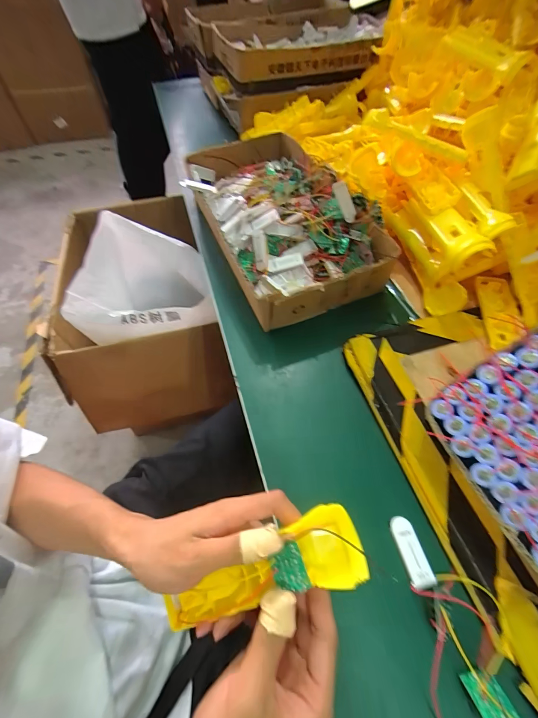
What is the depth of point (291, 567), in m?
0.221
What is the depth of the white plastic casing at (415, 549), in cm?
30.2
